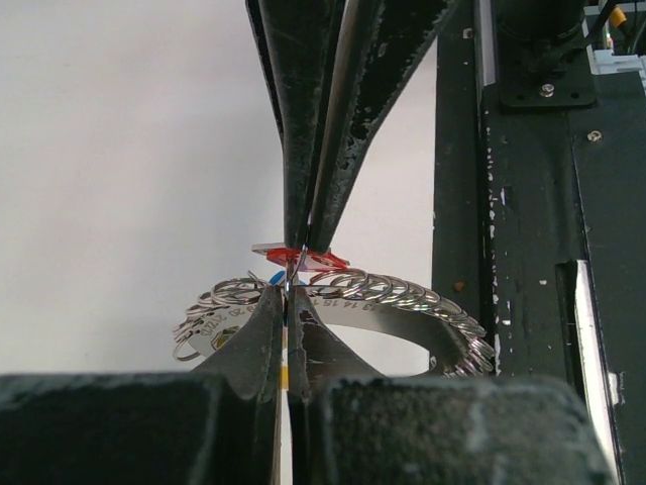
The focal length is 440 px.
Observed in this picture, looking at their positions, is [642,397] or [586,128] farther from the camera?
[586,128]

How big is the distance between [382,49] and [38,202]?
0.442m

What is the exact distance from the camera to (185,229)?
369mm

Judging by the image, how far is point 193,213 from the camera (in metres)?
0.376

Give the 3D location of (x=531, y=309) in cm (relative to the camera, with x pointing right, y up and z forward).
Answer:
(13.5, -4.4, 29.2)

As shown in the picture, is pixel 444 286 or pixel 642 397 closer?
pixel 642 397

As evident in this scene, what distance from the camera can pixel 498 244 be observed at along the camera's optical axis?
0.318m

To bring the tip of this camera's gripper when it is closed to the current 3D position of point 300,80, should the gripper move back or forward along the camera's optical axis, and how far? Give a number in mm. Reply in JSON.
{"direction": "back", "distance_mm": 60}

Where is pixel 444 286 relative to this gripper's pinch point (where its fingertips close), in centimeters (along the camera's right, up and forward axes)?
(9.9, -1.3, 16.7)

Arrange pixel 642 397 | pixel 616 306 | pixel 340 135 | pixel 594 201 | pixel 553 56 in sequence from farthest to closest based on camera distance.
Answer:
1. pixel 553 56
2. pixel 594 201
3. pixel 616 306
4. pixel 642 397
5. pixel 340 135

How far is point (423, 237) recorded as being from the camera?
33.2 centimetres

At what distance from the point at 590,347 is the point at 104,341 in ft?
1.115

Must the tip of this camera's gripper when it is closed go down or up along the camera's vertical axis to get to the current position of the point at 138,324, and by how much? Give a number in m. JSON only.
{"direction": "down", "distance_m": 0.046}

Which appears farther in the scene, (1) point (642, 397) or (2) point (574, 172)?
(2) point (574, 172)

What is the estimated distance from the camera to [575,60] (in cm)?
37.7

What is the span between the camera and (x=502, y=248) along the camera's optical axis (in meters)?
0.315

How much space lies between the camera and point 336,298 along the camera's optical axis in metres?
0.152

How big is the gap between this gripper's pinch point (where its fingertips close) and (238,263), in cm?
20.4

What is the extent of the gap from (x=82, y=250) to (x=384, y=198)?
269 millimetres

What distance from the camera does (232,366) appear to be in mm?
79

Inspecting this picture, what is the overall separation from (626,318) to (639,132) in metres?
0.151

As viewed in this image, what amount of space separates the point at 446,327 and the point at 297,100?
0.112 meters

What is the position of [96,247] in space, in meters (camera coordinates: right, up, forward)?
(-0.203, -0.004, 0.375)

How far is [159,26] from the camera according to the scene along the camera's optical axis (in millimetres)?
522

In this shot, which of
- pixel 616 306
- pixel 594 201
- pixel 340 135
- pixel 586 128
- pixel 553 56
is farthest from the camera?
pixel 553 56

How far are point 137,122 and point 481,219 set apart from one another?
0.350 m

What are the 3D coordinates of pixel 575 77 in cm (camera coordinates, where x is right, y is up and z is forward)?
(20.6, 13.5, 36.9)
